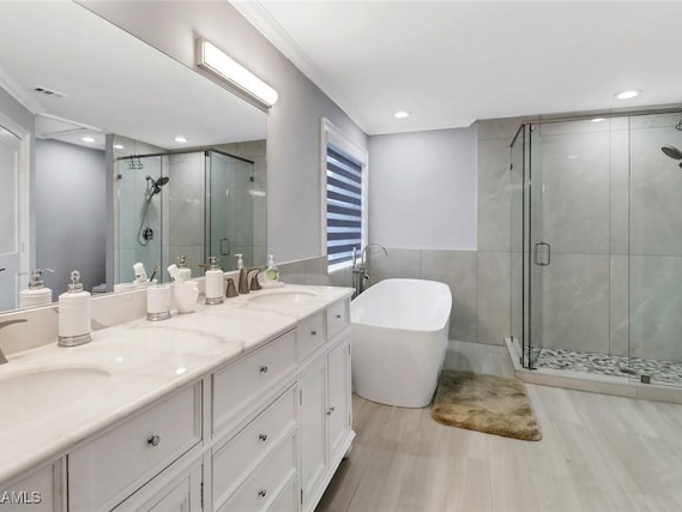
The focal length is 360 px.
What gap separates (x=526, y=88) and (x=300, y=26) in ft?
6.48

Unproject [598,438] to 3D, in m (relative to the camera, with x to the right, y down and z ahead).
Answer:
(1.56, 1.10, 2.19)

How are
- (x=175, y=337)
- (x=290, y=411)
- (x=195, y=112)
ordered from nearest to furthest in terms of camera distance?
(x=175, y=337), (x=290, y=411), (x=195, y=112)

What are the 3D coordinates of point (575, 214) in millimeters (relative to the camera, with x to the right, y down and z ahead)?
(2284, -409, 3516)

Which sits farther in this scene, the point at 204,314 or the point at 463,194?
the point at 463,194

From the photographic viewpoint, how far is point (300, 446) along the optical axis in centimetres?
140

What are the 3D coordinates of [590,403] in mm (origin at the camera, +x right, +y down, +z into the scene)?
(1812, 1071, 2629)

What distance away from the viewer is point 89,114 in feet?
3.93

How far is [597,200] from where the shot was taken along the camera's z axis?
3.45 m

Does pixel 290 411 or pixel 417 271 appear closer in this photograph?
pixel 290 411

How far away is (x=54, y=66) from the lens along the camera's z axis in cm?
109

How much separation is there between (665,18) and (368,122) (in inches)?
94.8

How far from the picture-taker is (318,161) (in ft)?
9.14

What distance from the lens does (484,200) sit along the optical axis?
3.91m

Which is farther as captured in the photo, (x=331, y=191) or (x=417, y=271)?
(x=417, y=271)

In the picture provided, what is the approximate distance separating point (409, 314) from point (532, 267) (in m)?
1.28

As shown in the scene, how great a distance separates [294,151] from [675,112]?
305cm

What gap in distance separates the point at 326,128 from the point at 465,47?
1.14 m

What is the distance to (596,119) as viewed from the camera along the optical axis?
3094mm

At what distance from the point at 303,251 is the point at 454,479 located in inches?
64.4

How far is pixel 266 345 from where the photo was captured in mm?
1183

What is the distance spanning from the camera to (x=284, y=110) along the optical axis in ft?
7.56

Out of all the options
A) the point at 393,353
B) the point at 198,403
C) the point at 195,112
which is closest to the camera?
the point at 198,403
